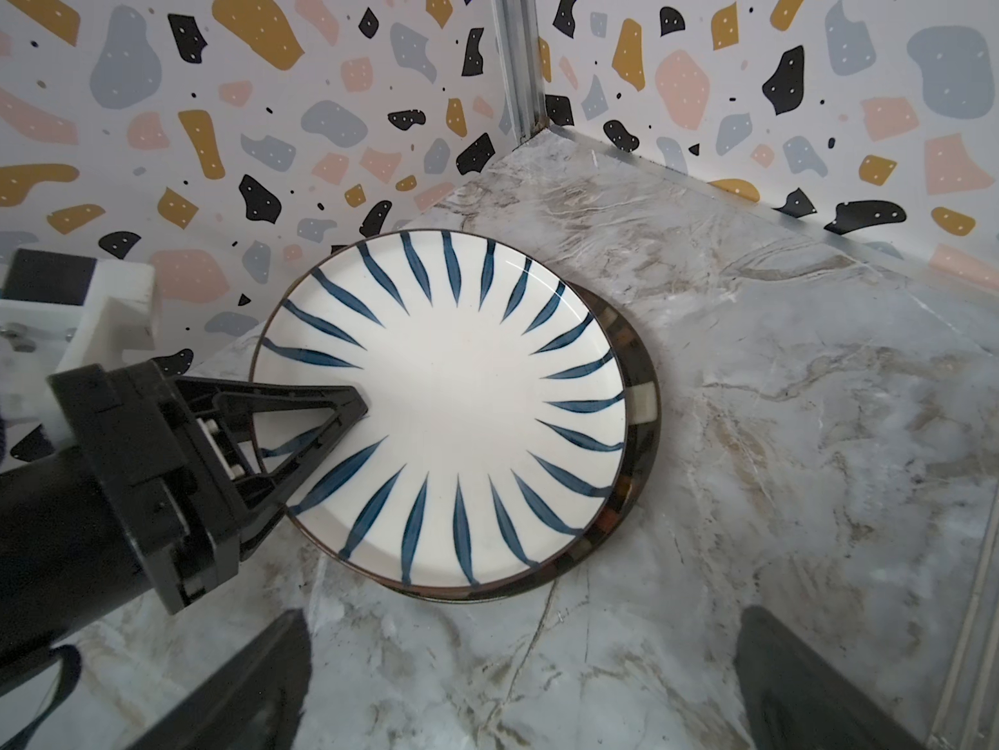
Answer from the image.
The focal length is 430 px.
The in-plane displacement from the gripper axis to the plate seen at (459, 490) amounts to 3.8 cm to the left and 6.6 cm down.
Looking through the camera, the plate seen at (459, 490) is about 23.6 cm away.
